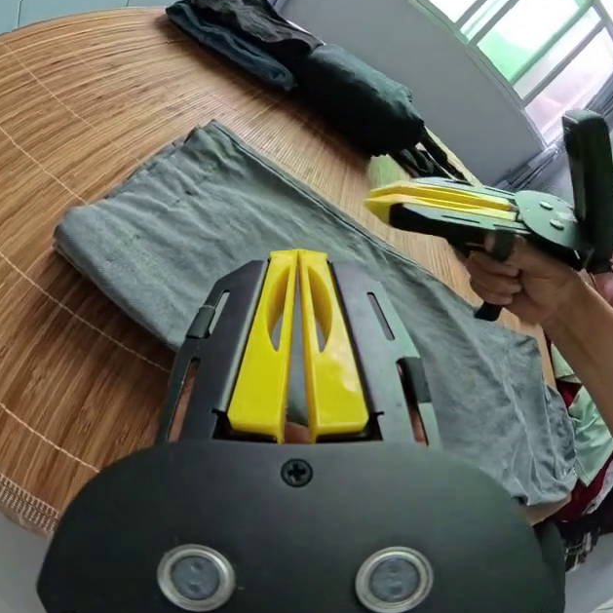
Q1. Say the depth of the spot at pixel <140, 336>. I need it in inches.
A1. 6.7

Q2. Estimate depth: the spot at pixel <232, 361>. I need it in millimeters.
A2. 77

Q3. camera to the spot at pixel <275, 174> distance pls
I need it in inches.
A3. 11.7

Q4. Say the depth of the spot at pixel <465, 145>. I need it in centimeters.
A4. 197.7

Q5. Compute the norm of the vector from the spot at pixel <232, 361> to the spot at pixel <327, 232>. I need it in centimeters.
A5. 27.2

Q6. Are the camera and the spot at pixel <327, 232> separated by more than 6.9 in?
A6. Yep.

